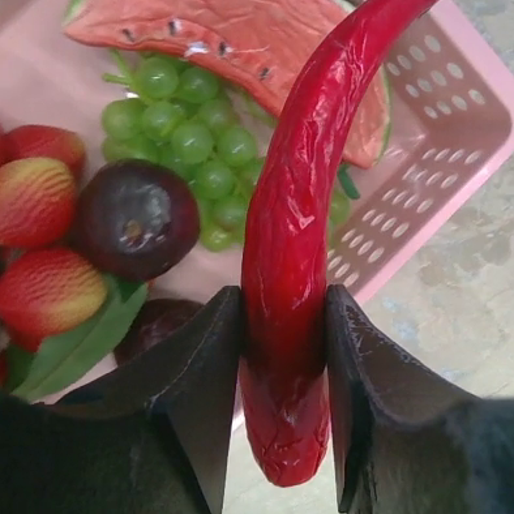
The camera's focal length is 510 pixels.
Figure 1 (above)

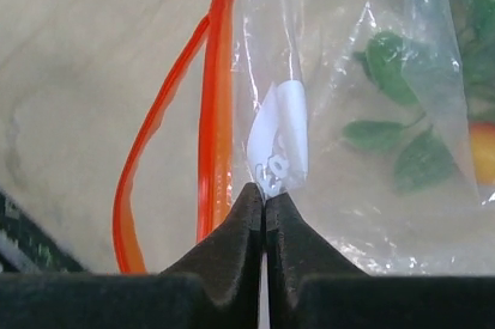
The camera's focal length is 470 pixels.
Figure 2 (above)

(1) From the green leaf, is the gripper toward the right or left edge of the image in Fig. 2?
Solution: left
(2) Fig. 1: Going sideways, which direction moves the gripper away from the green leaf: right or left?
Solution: right
